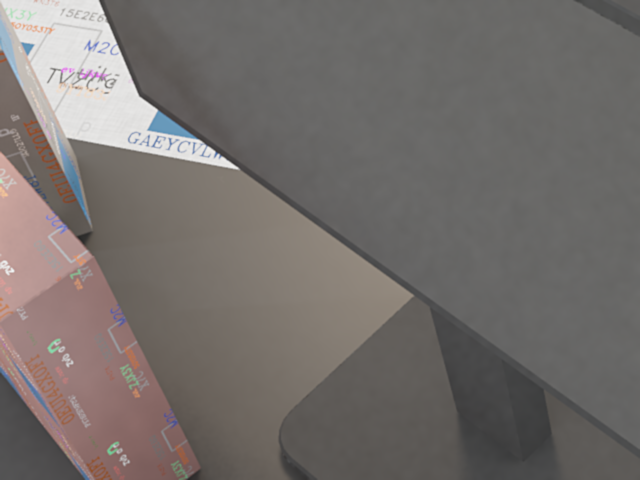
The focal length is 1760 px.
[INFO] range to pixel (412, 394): 109 cm
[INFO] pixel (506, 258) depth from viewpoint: 83 cm
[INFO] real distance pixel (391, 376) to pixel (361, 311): 6 cm
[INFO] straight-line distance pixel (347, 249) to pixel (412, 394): 13 cm
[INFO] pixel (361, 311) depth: 115 cm
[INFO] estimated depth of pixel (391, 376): 110 cm
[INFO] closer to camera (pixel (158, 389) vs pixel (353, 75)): pixel (353, 75)
